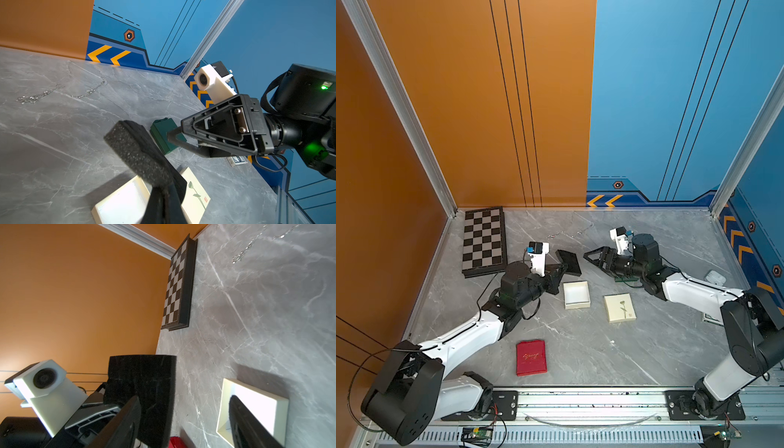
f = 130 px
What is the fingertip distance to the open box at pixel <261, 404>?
approx. 16.8 cm
